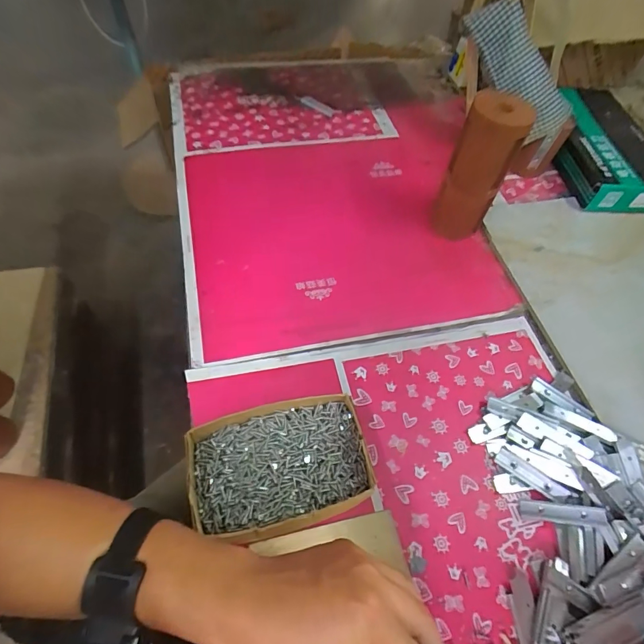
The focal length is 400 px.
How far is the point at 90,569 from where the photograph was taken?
26.8 centimetres

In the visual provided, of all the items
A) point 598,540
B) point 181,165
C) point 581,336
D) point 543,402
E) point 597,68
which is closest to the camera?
point 598,540

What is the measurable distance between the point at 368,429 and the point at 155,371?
908mm

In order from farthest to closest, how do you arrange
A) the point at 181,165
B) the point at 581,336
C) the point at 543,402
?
the point at 181,165
the point at 581,336
the point at 543,402

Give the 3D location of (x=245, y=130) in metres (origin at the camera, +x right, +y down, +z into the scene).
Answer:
(-0.141, -0.354, 0.733)

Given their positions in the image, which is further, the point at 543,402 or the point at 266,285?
the point at 266,285

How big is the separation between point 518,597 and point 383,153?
2.193 ft

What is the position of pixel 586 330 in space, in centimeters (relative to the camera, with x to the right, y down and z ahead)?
(36.4, 1.1, 54.4)

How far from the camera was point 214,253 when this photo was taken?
1.931 ft

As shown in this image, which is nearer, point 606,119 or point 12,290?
point 606,119

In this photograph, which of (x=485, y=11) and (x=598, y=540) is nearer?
(x=598, y=540)

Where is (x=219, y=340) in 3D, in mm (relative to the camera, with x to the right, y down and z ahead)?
(-133, 24, 516)

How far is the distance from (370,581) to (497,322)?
1.306 feet

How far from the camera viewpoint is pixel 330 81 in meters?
0.815

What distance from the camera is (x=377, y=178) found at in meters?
0.689

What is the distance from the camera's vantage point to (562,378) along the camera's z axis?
501 mm

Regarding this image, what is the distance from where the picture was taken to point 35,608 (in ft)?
0.872

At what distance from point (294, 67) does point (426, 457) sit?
78.8 centimetres

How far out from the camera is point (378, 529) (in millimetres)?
401

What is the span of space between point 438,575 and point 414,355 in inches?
9.52

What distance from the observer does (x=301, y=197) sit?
26.20 inches

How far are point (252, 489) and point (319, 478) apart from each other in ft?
0.218

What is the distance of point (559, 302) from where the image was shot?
22.16 inches
